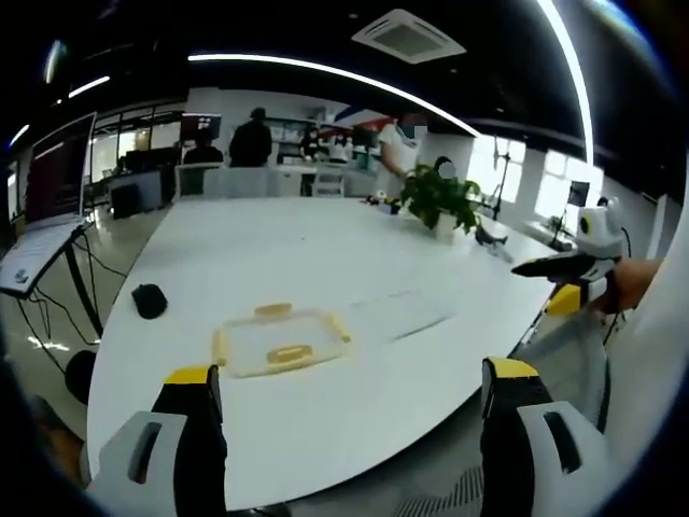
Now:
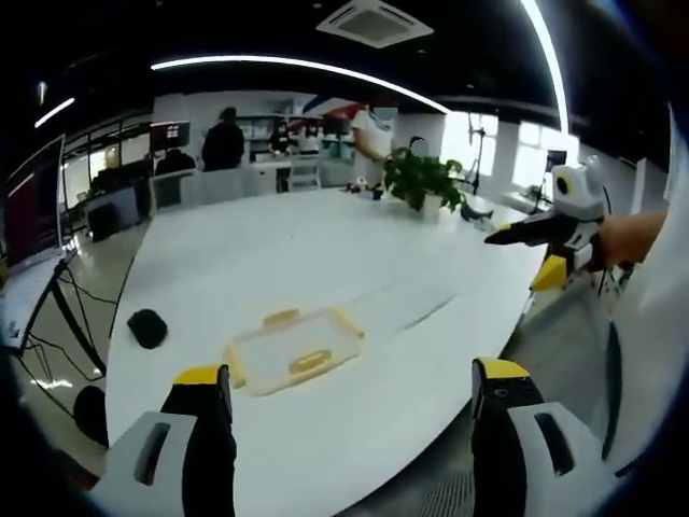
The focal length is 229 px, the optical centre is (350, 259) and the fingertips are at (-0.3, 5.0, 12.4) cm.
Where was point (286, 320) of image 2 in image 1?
[277, 314]
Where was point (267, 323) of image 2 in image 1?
[258, 314]
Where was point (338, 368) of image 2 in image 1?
[319, 366]
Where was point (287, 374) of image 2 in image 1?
[266, 362]
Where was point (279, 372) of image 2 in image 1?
[260, 359]
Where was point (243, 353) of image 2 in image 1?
[230, 337]
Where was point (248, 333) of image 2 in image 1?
[239, 320]
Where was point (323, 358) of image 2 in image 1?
[302, 352]
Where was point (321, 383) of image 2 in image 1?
[297, 377]
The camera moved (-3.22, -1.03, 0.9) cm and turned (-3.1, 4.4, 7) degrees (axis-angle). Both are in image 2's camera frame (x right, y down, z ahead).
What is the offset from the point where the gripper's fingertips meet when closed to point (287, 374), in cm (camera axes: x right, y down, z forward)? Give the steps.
In image 1: (266, 362)
Lens distortion: too large to triangulate
Depth by eye ≈ 26.3 cm
Right of the camera ≈ -8.1 cm
Down from the camera ≈ 15.0 cm
Offset = (right, down, depth) - fingertips = (-8.1, 15.0, 26.3) - (-0.3, 5.0, 12.4) = (-7.8, 10.0, 13.9) cm
Between the fingers? no
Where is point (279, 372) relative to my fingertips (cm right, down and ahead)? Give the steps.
In image 1: (260, 359)
Lens distortion: noticeable, but triangulation still works here
With the camera's turn undone = (260, 359) rotated by (3.1, -4.4, -7) degrees = (254, 359)
Parallax in x = 254 - 279 = -25 px
Pixels from centre = 254 - 350 = -96 px
Depth = (focal length * move right - pixels from centre * move ahead) / parallax = (229 * (-3.22) - (-96) * 0.9) / (-25) = (-737.38 - (-86.4)) / (-25) = -650.98 / (-25) = 26.0 cm
Right of the camera ≈ -9.1 cm
Down from the camera ≈ 14.6 cm
Offset = (right, down, depth) - fingertips = (-9.1, 14.6, 26.0) - (-0.3, 5.0, 12.4) = (-8.8, 9.6, 13.6) cm
Between the fingers? no
